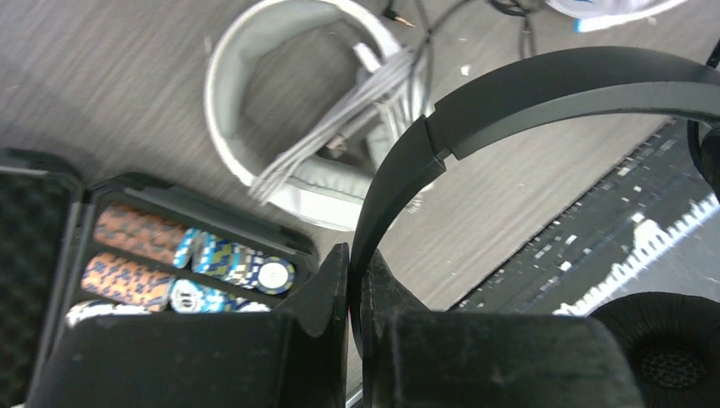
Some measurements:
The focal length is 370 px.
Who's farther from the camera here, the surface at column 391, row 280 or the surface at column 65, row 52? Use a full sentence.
Comparing the surface at column 65, row 52 and the surface at column 391, row 280, the more distant object is the surface at column 65, row 52.
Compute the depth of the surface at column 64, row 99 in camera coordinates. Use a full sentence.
From the lens, the surface at column 64, row 99 is about 0.336m away.
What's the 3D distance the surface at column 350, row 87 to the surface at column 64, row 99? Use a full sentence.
The distance of the surface at column 350, row 87 from the surface at column 64, row 99 is about 0.266m.
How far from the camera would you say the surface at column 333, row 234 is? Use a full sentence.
Relative to the camera, the surface at column 333, row 234 sits at a depth of 0.397m.
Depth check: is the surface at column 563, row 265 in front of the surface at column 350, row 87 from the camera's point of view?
no
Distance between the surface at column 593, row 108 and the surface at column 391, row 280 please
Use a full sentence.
The surface at column 593, row 108 and the surface at column 391, row 280 are 0.063m apart.
